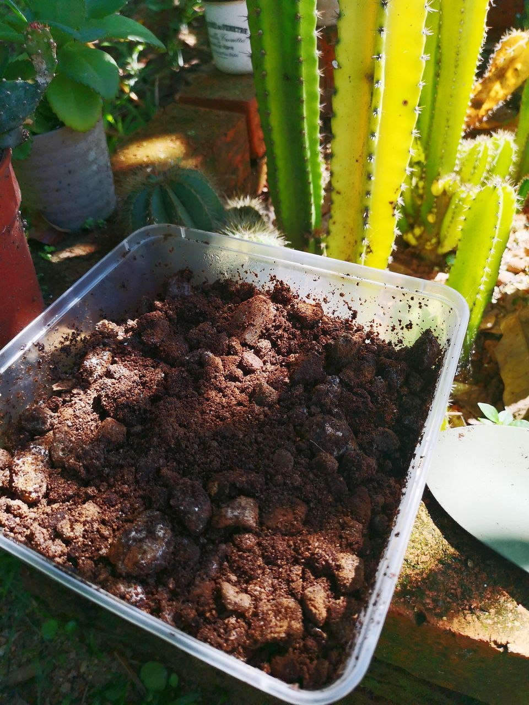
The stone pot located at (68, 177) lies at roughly 83 cm from the camera.
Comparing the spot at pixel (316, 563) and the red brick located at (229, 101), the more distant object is the red brick located at (229, 101).
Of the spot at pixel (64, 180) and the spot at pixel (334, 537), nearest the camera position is the spot at pixel (334, 537).
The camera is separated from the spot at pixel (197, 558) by 56 cm.
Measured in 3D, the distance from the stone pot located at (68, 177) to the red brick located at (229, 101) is 26 cm.
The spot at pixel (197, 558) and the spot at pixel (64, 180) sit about 41 cm from each other.
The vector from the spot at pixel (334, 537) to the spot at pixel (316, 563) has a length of 2 cm.
